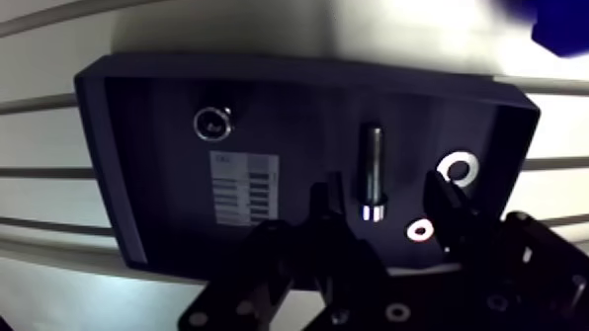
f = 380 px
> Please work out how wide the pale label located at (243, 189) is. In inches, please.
about 1.4 in
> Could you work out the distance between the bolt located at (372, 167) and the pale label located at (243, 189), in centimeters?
about 7.0 cm
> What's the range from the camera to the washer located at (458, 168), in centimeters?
about 19.2 cm
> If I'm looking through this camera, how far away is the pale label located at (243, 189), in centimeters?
about 20.1 cm
